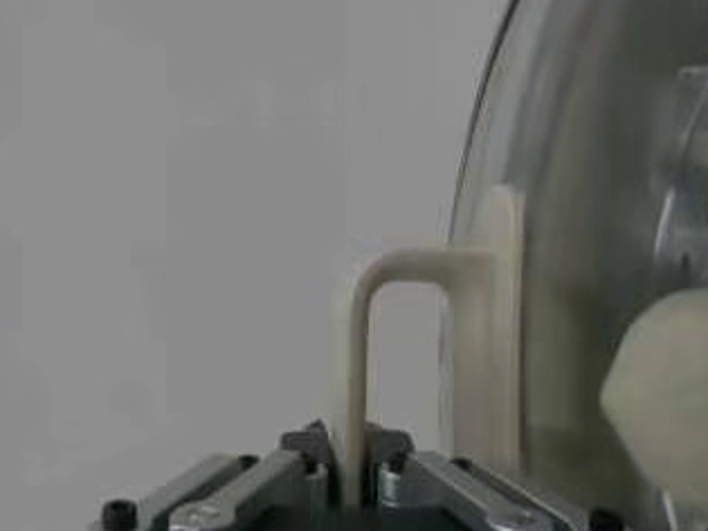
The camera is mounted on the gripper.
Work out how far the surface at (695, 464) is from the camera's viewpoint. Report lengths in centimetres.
23.9 centimetres, roughly.
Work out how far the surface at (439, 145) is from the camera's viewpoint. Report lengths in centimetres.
50.7 centimetres, roughly.
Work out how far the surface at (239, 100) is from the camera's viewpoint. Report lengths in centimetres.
49.5 centimetres, roughly.
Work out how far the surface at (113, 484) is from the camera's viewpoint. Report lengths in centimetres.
48.1 centimetres, roughly.
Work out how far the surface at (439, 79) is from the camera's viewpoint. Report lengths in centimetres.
50.4 centimetres, roughly.
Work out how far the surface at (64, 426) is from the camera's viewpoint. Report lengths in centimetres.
47.9 centimetres, roughly.
